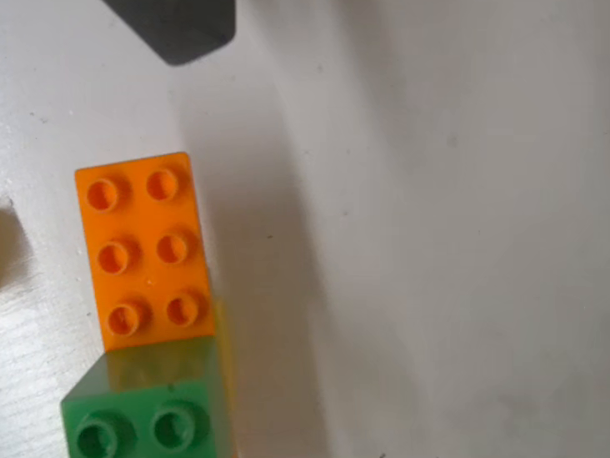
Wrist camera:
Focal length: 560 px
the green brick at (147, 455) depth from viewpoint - 11.5 centimeters
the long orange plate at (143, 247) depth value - 15.0 centimeters
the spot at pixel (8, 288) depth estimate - 19.9 centimeters
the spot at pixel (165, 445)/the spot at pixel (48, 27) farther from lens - The spot at pixel (48, 27)
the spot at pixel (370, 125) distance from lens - 21.7 centimeters
